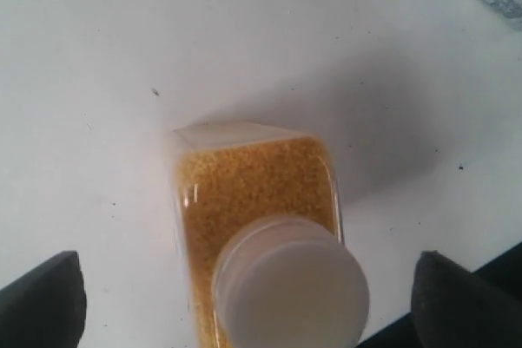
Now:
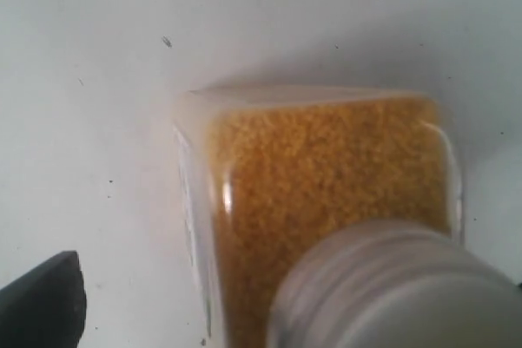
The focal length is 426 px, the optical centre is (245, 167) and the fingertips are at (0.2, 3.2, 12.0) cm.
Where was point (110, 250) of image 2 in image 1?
[112, 261]
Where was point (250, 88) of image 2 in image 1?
[213, 128]
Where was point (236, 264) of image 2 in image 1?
[197, 250]
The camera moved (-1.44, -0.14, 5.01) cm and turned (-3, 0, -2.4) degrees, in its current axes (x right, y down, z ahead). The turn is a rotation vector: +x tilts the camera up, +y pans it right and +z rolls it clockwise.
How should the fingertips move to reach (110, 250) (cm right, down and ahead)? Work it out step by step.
Match in image 1: (112, 261)
Lens distortion: small
Corrected for the turn = (112, 261) rotated by (3, 0, 2.4) degrees = (110, 232)
Parallax in y = 232 - 250 = -18 px
Pixels from centre = 232 - 167 = 65 px
Depth = (focal length · move down - pixels from centre · move ahead) / parallax = (426 · (-0.14) - 65 · 5.01) / (-18) = (-59.64 - 325.65) / (-18) = -385.29 / (-18) = 21.4 cm
Right of the camera = (x - centre x) · depth / focal length = (110 - 245) · 21.4 / 426 = -6.8 cm
Down from the camera = (y - centre y) · depth / focal length = (250 - 167) · 21.4 / 426 = 4.2 cm
From the fingertips = (right, down, depth) - fingertips = (-6.8, 4.2, 21.4) - (0.2, 3.2, 12.0) = (-7.0, 1.0, 9.4) cm
Would the fingertips close on that exact spot? no
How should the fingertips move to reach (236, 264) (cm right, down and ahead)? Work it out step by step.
Match in image 1: (197, 250)
Lens distortion: small
Corrected for the turn = (197, 250) rotated by (3, 0, 2.4) degrees = (194, 225)
Parallax in x = 194 - 236 = -42 px
Pixels from centre = 194 - 245 = -51 px
Depth = (focal length · move right - pixels from centre · move ahead) / parallax = (426 · (-1.44) - (-51) · 5.01) / (-42) = (-613.44 - (-255.51)) / (-42) = -357.93 / (-42) = 8.5 cm
Right of the camera = (x - centre x) · depth / focal length = (236 - 245) · 8.5 / 426 = -0.2 cm
Down from the camera = (y - centre y) · depth / focal length = (264 - 167) · 8.5 / 426 = 1.9 cm
From the fingertips = (right, down, depth) - fingertips = (-0.2, 1.9, 8.5) - (0.2, 3.2, 12.0) = (-0.4, -1.3, -3.5) cm
Would the fingertips close on that exact spot? no
